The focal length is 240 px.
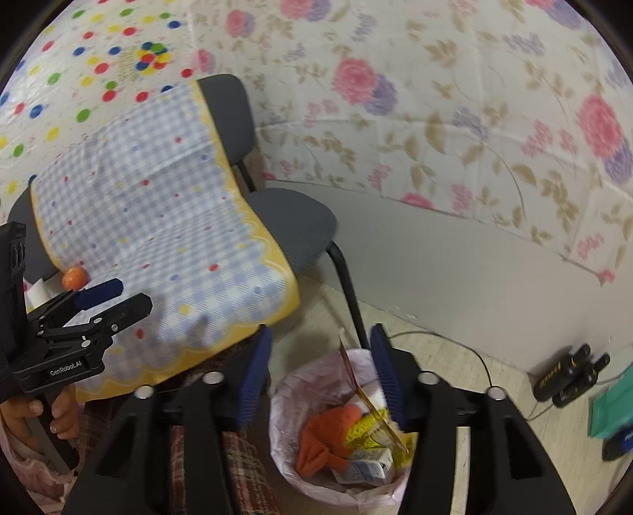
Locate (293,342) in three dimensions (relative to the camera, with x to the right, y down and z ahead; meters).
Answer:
(-0.084, 0.237, 0.776)

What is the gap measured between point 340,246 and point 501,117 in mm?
571

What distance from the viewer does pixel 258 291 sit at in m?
0.30

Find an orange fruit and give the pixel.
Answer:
(74, 276)

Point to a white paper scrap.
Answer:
(38, 291)

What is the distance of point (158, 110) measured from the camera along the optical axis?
409 mm

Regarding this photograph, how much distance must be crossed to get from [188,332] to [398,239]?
19.81 inches

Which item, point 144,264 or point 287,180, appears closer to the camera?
point 144,264

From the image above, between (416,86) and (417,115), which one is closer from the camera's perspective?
(416,86)

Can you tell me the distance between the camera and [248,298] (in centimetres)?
29.9

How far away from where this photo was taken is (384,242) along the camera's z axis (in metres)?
0.62

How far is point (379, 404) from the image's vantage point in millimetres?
336

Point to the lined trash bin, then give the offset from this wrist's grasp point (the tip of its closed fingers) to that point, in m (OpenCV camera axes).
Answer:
(288, 400), offset (-0.051, 0.176, 0.227)

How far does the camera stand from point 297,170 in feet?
2.18

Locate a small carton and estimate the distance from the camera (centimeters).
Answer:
(370,469), 26.5 centimeters

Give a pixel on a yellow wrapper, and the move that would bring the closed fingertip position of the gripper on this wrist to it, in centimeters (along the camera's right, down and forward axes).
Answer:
(365, 429), offset (7.1, 21.1, 18.7)

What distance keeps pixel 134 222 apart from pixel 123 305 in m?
0.50

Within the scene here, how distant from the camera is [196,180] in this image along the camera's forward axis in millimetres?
522

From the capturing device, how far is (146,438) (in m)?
0.04

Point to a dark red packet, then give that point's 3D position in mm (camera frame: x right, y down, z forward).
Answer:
(349,368), at (52, 165, 386)

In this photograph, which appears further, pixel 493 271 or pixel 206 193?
pixel 206 193

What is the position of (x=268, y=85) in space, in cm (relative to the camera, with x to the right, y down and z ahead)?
(-14.1, -50.9, 52.1)

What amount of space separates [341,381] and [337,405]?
0.05 meters
